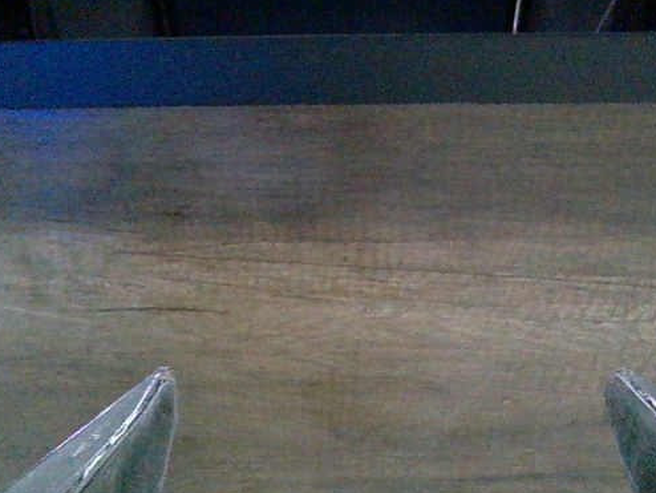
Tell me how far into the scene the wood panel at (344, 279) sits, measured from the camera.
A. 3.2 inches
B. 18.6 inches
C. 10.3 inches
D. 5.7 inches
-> C
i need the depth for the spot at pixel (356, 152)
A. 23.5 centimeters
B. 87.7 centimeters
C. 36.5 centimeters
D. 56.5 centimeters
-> A
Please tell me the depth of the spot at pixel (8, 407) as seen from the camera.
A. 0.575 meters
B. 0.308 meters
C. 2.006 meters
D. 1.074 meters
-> B
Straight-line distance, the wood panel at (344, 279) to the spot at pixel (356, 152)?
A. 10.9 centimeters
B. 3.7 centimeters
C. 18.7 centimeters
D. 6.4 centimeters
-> D
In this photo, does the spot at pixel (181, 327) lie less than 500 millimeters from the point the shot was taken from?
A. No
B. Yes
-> B
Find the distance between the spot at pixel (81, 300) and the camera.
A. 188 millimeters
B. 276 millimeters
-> B
